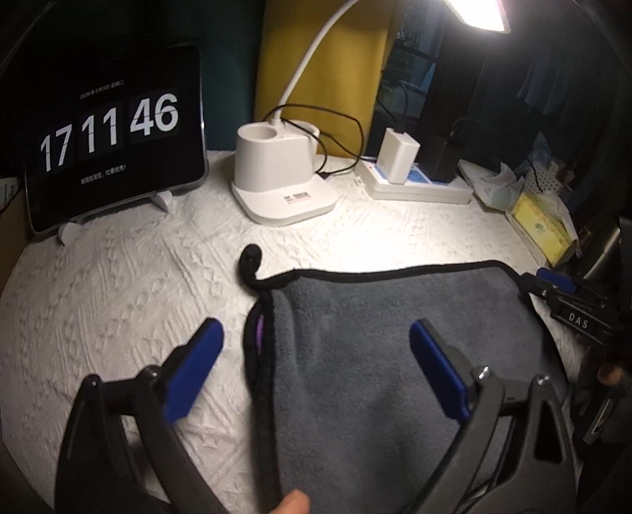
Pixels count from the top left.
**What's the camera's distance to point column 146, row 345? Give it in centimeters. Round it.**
13 cm

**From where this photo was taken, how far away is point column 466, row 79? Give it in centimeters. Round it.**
31 cm

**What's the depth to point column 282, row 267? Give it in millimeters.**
196 mm

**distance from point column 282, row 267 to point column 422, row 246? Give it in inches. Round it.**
6 in

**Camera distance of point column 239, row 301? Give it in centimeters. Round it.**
17 cm

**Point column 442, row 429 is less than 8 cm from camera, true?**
No

